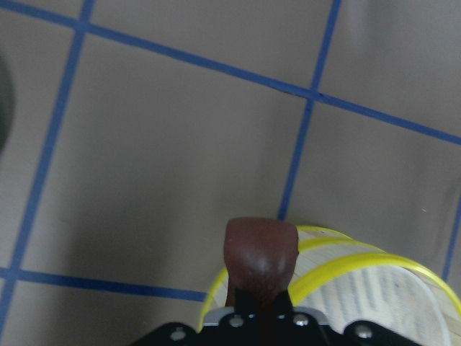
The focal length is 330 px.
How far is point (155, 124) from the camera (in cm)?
33.1
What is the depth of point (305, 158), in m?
0.375
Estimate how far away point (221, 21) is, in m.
0.346
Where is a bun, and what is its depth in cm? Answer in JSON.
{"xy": [261, 252], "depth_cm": 14.7}
